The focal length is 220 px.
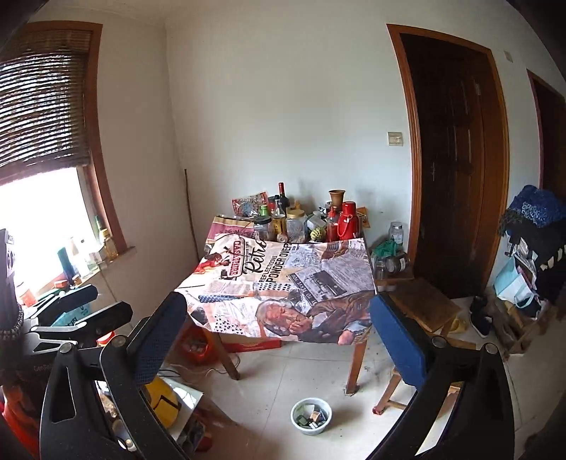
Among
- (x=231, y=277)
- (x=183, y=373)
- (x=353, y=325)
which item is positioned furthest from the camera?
(x=183, y=373)

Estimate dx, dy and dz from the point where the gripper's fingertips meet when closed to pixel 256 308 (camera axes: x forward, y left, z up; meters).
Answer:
(0.583, 0.067, -0.214)

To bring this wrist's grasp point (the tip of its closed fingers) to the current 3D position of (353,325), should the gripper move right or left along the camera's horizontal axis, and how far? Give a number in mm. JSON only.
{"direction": "right", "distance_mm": 253}

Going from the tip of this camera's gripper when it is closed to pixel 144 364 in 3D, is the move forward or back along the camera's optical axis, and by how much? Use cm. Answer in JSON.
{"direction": "back", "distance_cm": 6.1}

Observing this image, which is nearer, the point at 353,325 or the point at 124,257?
the point at 353,325

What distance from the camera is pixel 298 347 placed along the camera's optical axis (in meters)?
1.27

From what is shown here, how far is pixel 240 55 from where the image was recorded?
1013 mm

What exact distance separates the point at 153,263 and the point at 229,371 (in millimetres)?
776

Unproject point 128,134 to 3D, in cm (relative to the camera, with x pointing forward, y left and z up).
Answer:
(93.9, 83.8, 56.7)

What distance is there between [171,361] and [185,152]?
1.43m

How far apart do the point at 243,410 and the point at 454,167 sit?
7.869ft

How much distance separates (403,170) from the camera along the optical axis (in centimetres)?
107.5

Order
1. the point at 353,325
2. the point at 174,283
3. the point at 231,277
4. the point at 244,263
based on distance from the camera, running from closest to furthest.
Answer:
1. the point at 353,325
2. the point at 231,277
3. the point at 244,263
4. the point at 174,283

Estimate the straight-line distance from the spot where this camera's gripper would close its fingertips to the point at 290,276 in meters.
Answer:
0.69

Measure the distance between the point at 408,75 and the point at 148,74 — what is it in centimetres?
159.7

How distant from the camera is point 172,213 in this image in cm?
134.6

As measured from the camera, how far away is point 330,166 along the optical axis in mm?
1189

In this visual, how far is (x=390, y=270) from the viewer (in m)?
1.10

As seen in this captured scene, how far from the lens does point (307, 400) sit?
2.549 ft

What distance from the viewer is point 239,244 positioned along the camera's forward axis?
1.06 m

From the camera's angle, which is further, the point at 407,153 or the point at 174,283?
the point at 174,283

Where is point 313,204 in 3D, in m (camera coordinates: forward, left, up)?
(1.303, -0.228, 0.181)

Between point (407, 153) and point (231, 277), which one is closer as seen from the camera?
point (231, 277)

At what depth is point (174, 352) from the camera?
1.21 metres

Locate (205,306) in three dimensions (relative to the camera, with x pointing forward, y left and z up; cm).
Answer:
(78.4, 27.4, -28.0)

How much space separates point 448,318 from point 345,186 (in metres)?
0.92

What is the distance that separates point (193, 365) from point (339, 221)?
1.23 metres
